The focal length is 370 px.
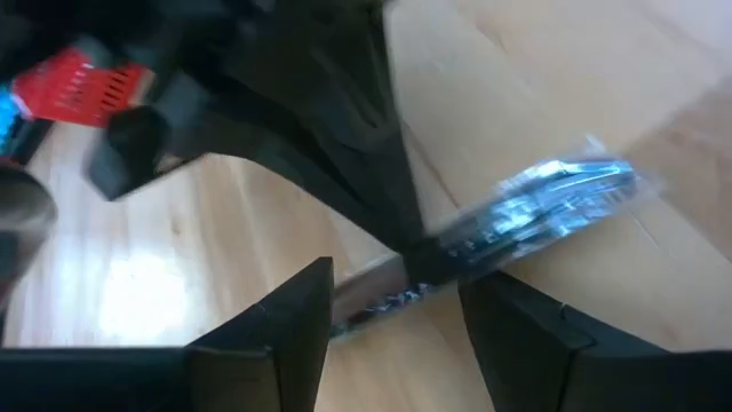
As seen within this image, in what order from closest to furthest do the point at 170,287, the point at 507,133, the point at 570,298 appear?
the point at 570,298 → the point at 507,133 → the point at 170,287

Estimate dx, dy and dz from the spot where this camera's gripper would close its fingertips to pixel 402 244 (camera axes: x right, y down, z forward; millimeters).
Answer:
(1, -8, 14)

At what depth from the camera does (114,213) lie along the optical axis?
0.285m

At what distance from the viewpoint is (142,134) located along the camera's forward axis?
13.5cm

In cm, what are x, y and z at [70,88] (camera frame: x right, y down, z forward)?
(-23.6, -9.6, 29.0)

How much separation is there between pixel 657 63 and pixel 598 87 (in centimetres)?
1.4

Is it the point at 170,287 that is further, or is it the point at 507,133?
the point at 170,287

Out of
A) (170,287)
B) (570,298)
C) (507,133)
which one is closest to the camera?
(570,298)

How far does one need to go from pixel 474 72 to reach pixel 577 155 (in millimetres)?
48

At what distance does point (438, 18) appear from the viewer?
146mm

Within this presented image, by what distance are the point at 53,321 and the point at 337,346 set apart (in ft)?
0.993

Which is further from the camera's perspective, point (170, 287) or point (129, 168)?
point (170, 287)

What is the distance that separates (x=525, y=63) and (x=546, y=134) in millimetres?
27

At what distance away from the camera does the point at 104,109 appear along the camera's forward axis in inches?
12.24

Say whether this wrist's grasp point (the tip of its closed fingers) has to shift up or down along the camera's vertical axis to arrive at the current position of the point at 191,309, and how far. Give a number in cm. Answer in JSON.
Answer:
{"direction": "down", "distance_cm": 3.4}

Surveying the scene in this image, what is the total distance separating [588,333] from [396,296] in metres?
0.067

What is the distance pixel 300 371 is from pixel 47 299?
0.374m

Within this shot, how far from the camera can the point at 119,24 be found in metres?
0.093

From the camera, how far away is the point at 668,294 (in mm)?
87

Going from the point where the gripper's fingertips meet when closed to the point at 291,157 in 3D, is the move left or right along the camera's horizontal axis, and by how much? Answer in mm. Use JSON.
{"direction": "left", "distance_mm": 34}

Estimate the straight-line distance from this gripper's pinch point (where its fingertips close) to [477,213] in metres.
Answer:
0.031

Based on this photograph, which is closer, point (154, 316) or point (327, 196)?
point (327, 196)

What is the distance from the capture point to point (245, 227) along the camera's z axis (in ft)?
0.607

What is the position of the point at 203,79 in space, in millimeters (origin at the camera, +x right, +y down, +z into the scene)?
(-46, -36, 102)

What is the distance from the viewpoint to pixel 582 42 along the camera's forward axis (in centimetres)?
11.2

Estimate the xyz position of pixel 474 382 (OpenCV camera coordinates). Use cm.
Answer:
(3.1, 5.0, 10.7)

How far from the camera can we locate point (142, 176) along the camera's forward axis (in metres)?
0.138
